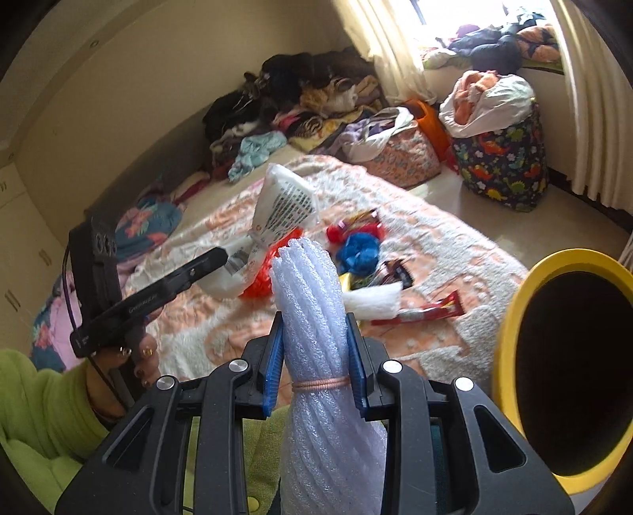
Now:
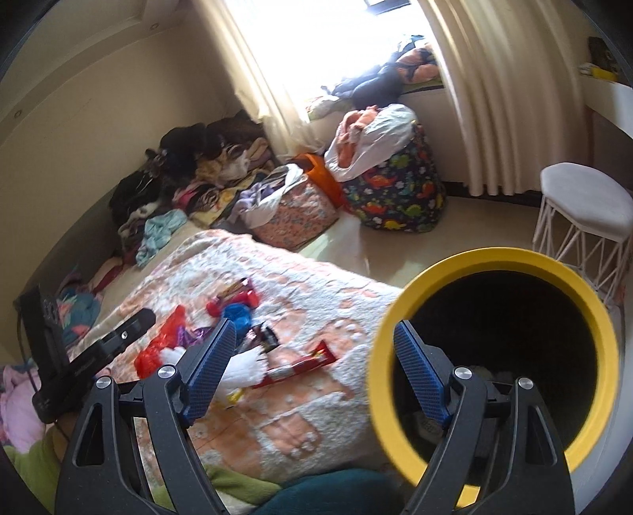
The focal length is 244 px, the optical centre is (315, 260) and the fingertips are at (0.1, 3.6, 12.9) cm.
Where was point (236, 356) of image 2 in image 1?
[369, 288]
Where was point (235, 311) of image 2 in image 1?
[362, 241]
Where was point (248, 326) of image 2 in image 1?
[377, 260]
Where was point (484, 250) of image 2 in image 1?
[598, 253]
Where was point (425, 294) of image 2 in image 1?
[549, 276]
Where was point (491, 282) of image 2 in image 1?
[595, 286]
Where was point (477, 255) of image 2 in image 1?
[593, 256]
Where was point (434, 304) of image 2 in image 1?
[549, 288]
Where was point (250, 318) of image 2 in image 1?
[378, 252]
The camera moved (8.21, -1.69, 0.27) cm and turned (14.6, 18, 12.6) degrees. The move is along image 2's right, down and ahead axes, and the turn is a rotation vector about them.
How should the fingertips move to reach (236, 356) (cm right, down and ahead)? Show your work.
In image 1: (369, 288)
Lens distortion: too large to triangulate
Depth ≈ 23.9 cm
Right of the camera ≈ -8.5 cm
Down from the camera ≈ 10.4 cm
From the fingertips = (right, down, depth) - fingertips = (-8.5, 10.4, 23.9) - (0.1, 3.6, 12.9) = (-8.6, 6.8, 11.0) cm
Would closing now pinch that exact spot? no
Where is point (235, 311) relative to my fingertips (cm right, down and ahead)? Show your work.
In image 1: (362, 241)
Lens distortion: too large to triangulate
Depth ≈ 35.3 cm
Right of the camera ≈ -12.3 cm
Down from the camera ≈ 7.9 cm
From the fingertips = (right, down, depth) - fingertips = (-12.3, 7.9, 35.3) - (0.1, 3.6, 12.9) = (-12.4, 4.3, 22.4) cm
Would closing now pinch that exact spot? no
